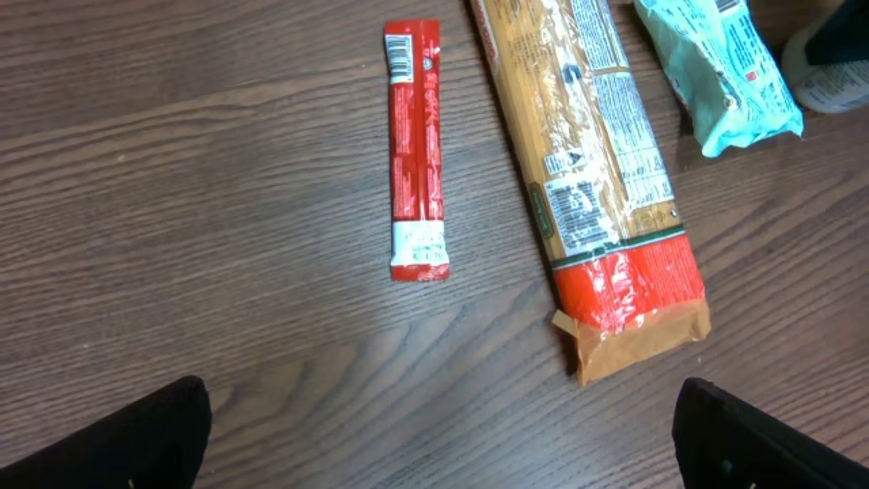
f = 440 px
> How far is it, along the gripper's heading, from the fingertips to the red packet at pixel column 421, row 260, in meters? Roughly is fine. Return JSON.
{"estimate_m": 0.15}
